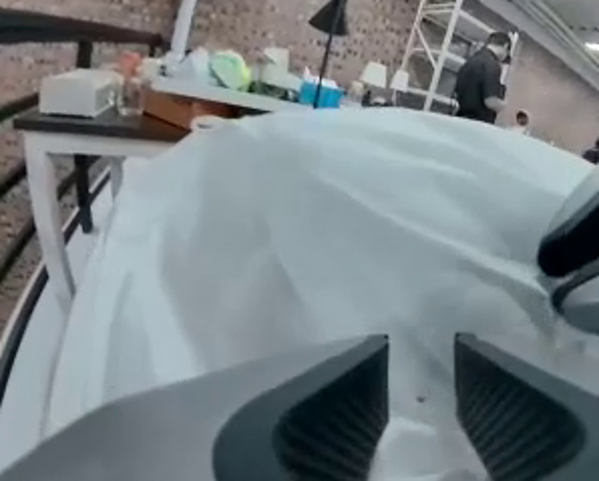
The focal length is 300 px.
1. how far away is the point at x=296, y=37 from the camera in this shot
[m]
2.484 metres
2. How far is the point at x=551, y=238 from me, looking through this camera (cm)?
10.5 centimetres
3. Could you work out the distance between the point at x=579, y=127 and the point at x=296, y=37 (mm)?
5515 millimetres
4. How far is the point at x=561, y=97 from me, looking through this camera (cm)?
343.1 centimetres
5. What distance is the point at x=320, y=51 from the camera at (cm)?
258.4 centimetres
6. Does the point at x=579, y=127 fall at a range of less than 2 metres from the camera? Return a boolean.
false
